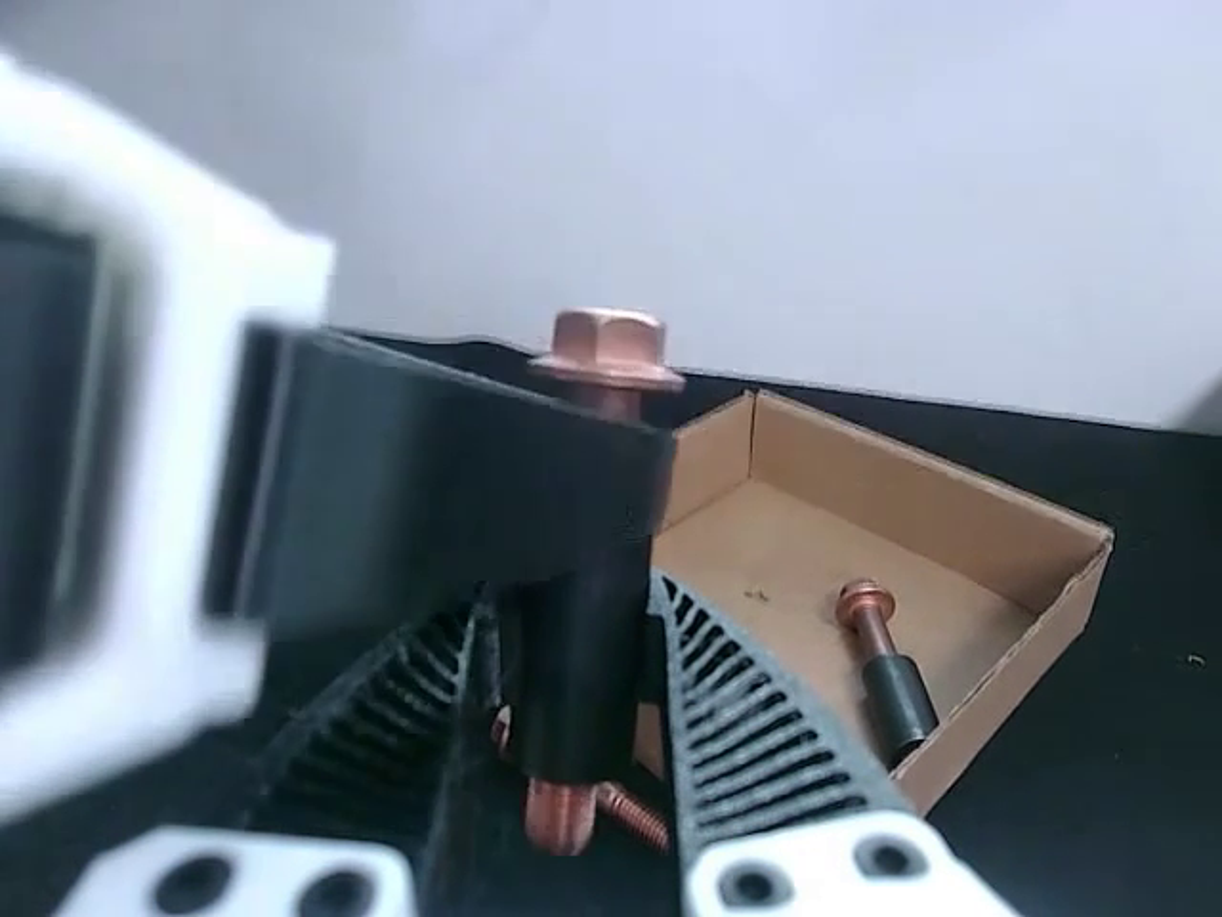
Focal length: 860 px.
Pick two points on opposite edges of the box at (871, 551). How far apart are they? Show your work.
Physical span ≈ 16.9 cm
Opposite edges: (708, 414), (1032, 685)
Apparent span = √((1032 - 708)² + (685 - 414)²) = 422 px
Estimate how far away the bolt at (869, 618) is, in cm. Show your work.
Physical span ≈ 1.9 cm
Opposite edges: (837, 620), (890, 618)
Apparent span = √((890 - 837)² + (620 - 618)²) = 53 px
Distance = focal length · physical span / apparent span = 860 · 1.9 / 53 = 30.8 cm
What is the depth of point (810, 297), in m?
0.462
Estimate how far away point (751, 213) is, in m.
0.454
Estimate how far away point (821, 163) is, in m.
0.426
